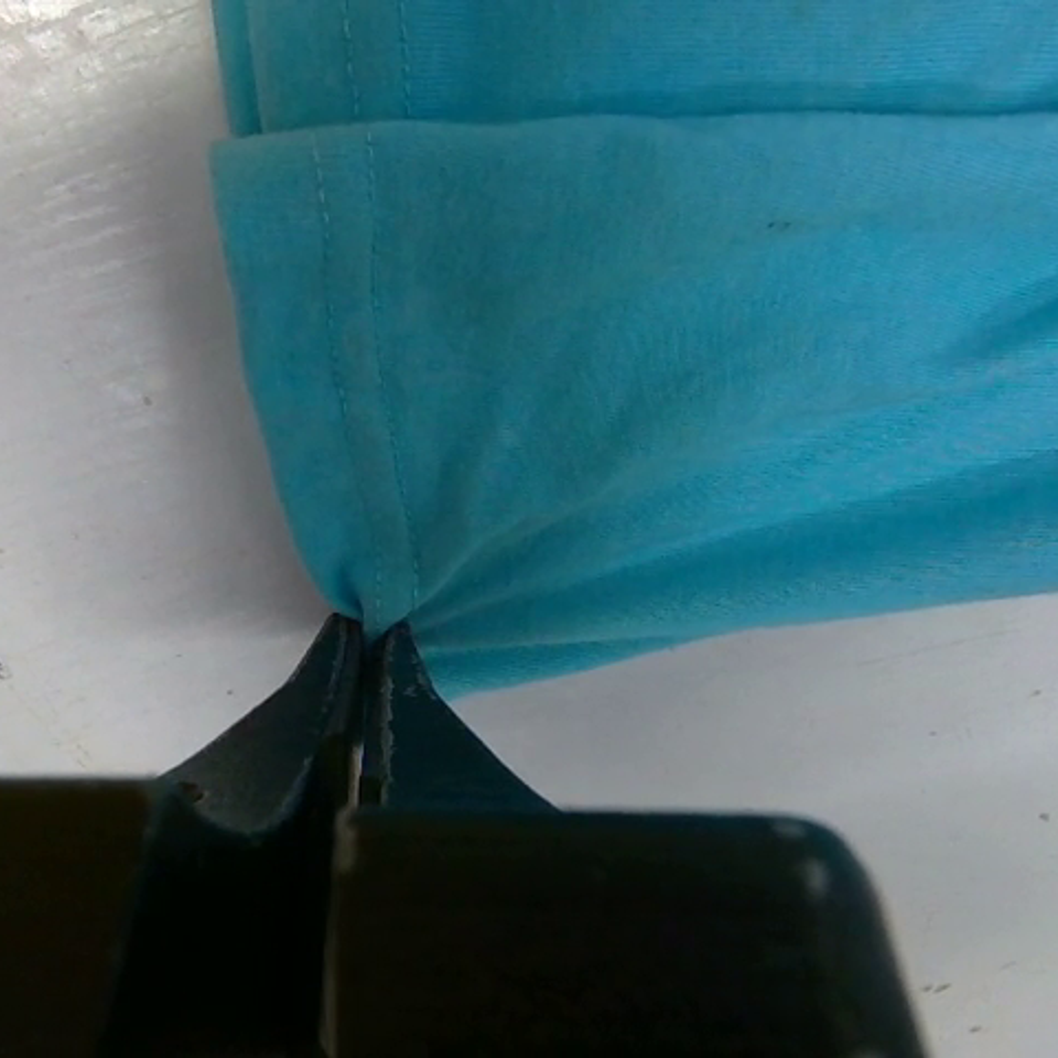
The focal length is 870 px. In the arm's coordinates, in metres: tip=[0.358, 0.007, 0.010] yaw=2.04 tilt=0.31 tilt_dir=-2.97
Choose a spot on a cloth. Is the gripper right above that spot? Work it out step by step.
Cloth: pixel (704, 325)
Spot straight below the gripper: (374, 633)
Offset right in the picture ≈ 0.046 m
Offset up in the picture ≈ 0.056 m
Picture right, in the arm's axes = (cos(yaw), sin(yaw)) = (cos(2.04), sin(2.04)) = (-0.452, 0.892)
Picture up, in the arm's axes = (-sin(yaw), cos(yaw)) = (-0.892, -0.452)
Move = offset right * picture right + offset up * picture up = 0.046 * (-0.452, 0.892) + 0.056 * (-0.892, -0.452) = (-0.071, 0.016) m
New position = tip + move = (0.358, 0.007) + (-0.071, 0.016) = (0.287, 0.023) m
Distance to move = sqrt((-0.071)^2 + 0.016^2) = 0.073 m
Lined up (within 0.02 m)? 0.073 >= 0.02, so no
